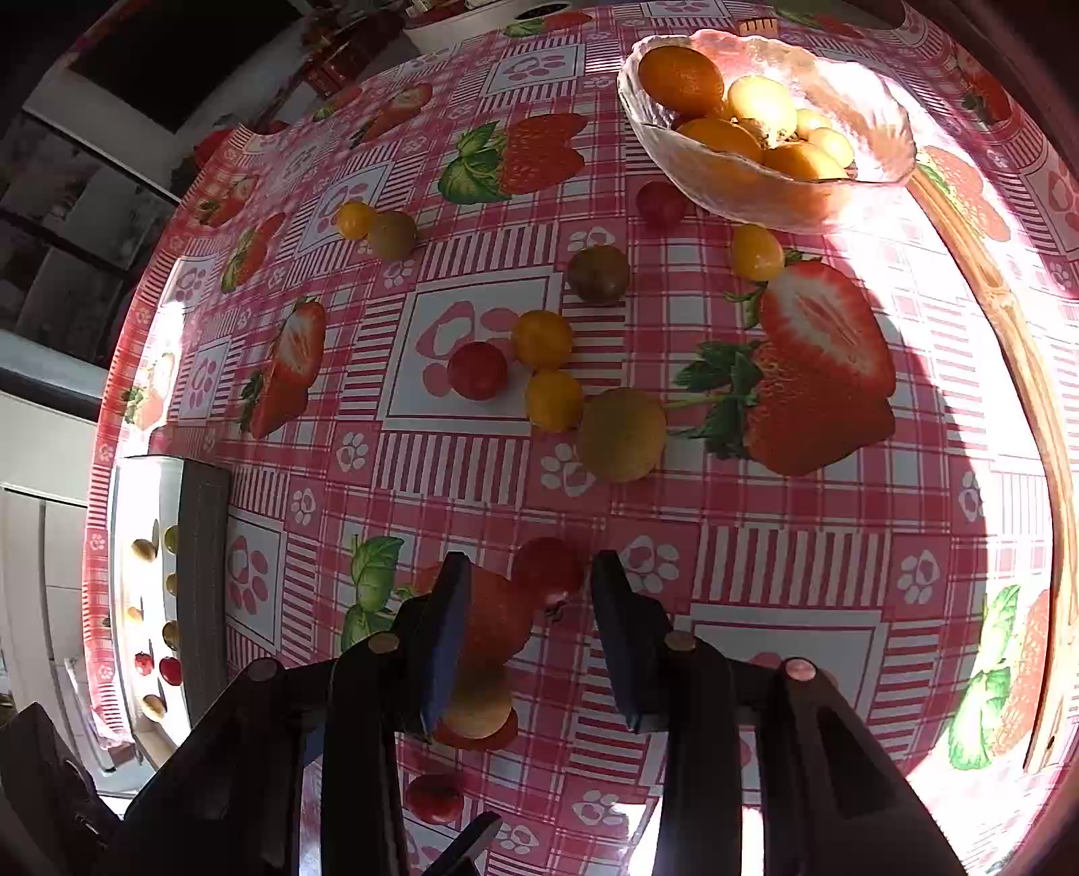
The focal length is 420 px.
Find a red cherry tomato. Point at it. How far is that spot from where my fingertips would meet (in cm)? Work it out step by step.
Where the fingertips would meet: at (532, 574), depth ≈ 12.9 cm
Red cherry tomato: at (477, 369), depth ≈ 14.0 cm
Forward = object depth - fingertip depth = 14.0 - 12.9 = 1.1 cm
Right of the fingertips ≈ -1.9 cm
Down from the fingertips ≈ -6.8 cm
Total distance = sqrt(forward^2 + right^2 + down^2) = sqrt(1.1^2 + (-1.9)^2 + (-6.8)^2) = 7.1 cm
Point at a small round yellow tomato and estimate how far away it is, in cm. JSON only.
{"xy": [754, 247], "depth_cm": 11.3}
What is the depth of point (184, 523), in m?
0.174
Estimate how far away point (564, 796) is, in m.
0.113
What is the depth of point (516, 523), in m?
0.140
